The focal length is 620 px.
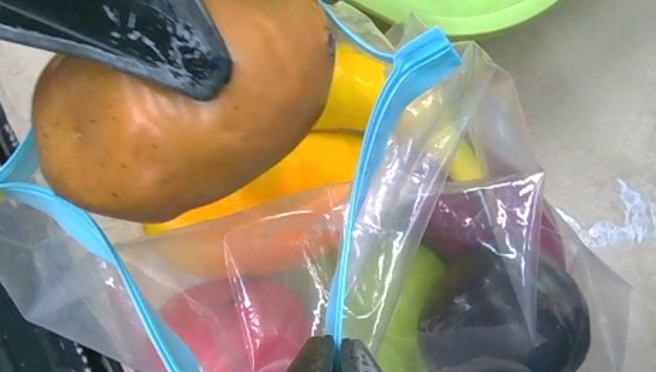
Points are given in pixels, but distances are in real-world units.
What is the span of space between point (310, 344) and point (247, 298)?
0.064 meters

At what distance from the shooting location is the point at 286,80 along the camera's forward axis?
0.477 feet

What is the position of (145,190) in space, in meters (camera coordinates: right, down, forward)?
(-0.044, 0.001, 0.149)

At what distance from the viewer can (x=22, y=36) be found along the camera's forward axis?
0.129 meters

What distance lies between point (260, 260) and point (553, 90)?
0.206 m

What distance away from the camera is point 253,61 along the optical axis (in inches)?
5.57

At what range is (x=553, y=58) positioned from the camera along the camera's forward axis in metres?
0.326

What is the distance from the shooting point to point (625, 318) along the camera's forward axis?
302 millimetres

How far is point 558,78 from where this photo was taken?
1.064 ft

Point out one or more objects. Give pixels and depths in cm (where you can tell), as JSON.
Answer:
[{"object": "zip-top bag", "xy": [530, 220], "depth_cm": 20.0}, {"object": "blue strip", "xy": [384, 115]}]

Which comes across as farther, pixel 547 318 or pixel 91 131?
pixel 547 318

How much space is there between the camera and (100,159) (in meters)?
0.149

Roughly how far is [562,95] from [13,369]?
344mm

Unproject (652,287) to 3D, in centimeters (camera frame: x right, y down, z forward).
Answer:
(16.3, 5.1, 30.3)

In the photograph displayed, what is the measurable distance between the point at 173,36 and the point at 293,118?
34mm

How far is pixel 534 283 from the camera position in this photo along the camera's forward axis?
0.652 feet

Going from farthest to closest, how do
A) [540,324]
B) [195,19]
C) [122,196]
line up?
[540,324]
[122,196]
[195,19]

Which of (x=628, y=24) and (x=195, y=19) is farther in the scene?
(x=628, y=24)
